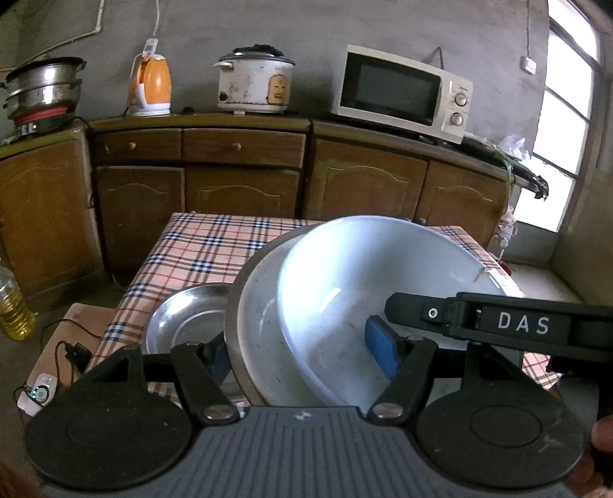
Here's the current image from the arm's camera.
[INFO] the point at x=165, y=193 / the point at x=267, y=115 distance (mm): 429
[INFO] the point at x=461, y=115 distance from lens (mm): 789
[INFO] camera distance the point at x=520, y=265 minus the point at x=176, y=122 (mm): 1024
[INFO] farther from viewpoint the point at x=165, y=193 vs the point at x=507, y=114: point at x=507, y=114
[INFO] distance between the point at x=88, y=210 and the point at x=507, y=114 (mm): 2038
